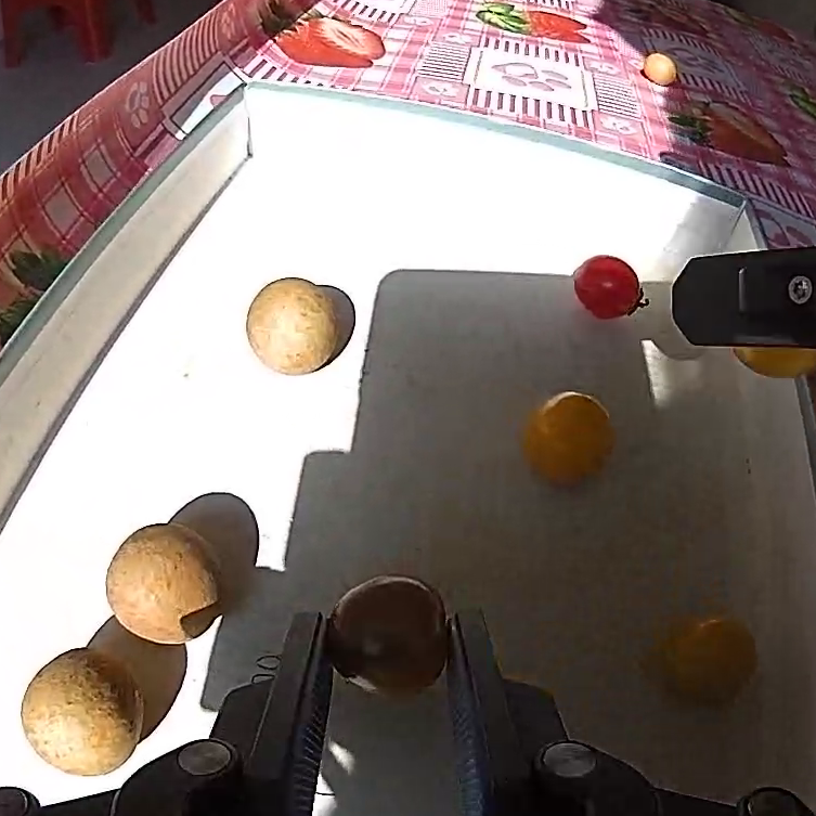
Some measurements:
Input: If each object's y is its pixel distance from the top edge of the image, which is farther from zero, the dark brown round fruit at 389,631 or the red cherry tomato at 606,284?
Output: The dark brown round fruit.
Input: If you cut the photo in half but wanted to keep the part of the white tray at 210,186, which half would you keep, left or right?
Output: Left.
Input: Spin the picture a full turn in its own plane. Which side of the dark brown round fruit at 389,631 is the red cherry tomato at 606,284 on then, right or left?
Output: Right.
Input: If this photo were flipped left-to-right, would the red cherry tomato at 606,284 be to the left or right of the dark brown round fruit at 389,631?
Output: Left.
